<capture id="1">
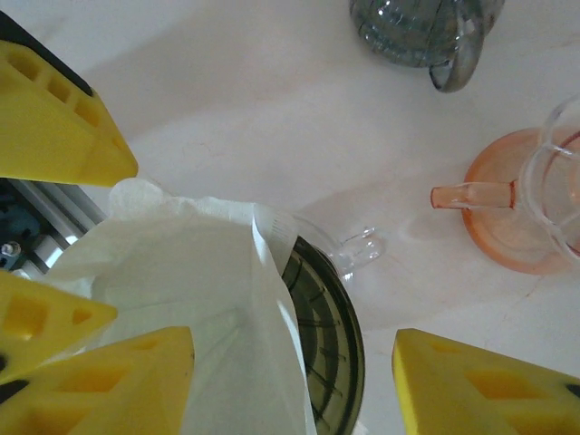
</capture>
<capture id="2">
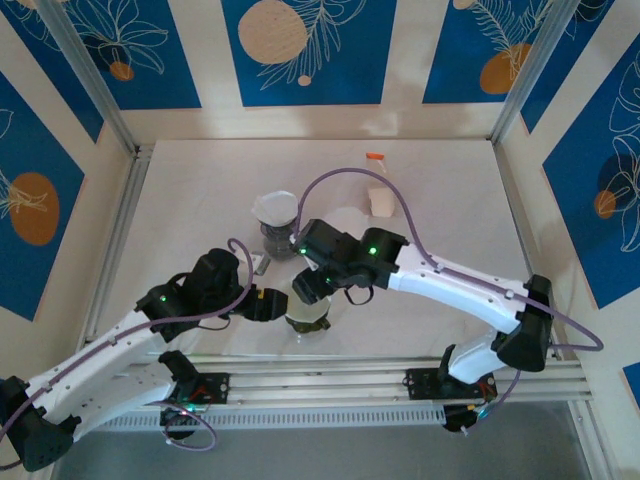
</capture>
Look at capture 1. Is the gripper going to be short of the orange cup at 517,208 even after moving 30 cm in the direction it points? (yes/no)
No
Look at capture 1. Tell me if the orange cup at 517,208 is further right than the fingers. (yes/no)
Yes
